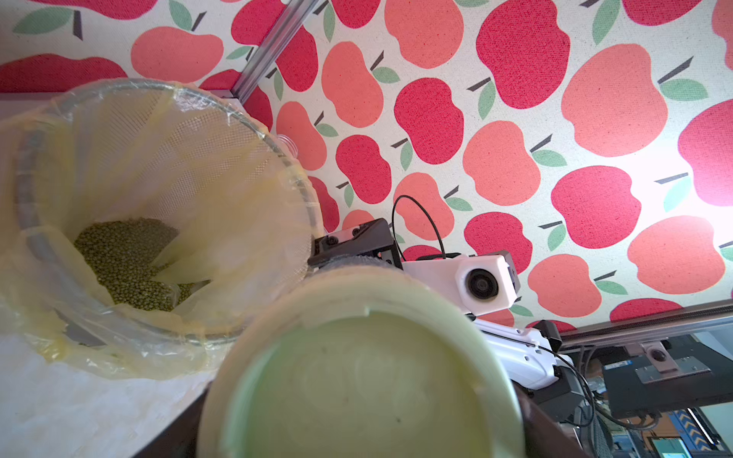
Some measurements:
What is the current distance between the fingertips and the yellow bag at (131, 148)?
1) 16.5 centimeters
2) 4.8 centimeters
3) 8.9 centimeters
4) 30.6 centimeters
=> 4
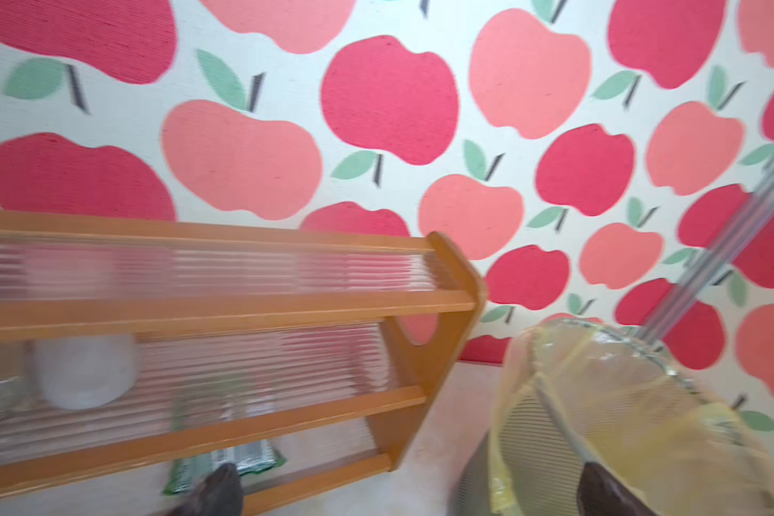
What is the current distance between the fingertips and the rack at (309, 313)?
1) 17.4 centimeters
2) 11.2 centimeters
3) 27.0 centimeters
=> 1
